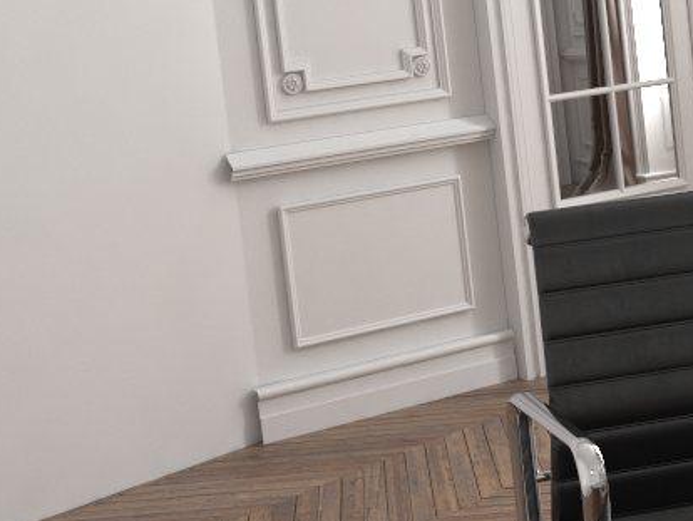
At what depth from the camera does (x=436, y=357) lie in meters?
4.45

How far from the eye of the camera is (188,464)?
13.5 ft

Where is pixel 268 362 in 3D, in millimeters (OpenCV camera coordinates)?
(-217, 284, 4262)

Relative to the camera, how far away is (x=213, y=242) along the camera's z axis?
4129 mm

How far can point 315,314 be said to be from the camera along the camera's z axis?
4.30 m

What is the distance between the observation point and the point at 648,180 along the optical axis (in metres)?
4.70

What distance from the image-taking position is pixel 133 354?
3985 millimetres

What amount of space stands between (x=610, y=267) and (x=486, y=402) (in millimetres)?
2748

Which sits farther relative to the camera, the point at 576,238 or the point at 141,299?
the point at 141,299

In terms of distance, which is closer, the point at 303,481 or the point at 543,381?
the point at 303,481

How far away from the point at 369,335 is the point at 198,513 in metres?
0.88

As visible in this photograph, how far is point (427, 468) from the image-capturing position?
384 centimetres

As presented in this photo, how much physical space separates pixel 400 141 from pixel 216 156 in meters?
0.55

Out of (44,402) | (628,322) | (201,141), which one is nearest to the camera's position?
(628,322)

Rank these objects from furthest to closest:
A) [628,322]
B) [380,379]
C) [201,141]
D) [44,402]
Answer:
[380,379]
[201,141]
[44,402]
[628,322]

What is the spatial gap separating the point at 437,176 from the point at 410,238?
0.67 ft

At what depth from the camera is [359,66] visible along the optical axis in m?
4.28

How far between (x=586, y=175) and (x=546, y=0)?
560 millimetres

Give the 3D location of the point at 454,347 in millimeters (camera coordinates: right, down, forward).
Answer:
(324, 257, 4465)

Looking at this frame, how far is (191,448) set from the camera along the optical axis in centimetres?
412

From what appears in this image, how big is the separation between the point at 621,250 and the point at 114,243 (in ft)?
8.06

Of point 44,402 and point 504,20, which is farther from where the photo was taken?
point 504,20

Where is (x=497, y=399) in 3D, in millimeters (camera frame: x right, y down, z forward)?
(445, 403, 4381)
